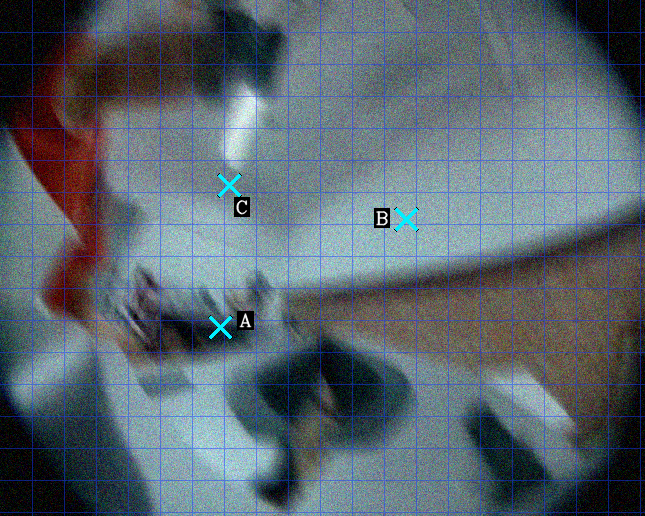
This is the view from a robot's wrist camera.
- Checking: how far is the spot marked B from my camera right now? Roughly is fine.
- 1.2 metres
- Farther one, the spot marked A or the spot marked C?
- The spot marked C
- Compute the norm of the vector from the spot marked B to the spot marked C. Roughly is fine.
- 3.2 metres
